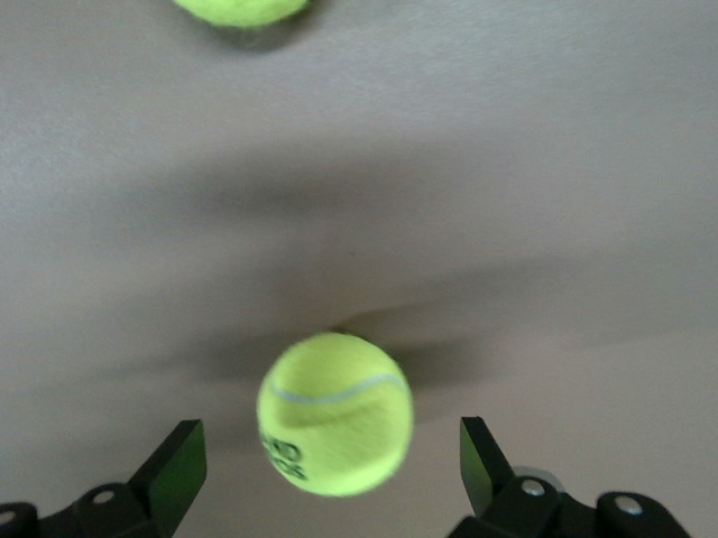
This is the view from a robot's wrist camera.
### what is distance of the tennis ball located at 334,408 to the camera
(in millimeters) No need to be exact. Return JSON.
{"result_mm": 162}

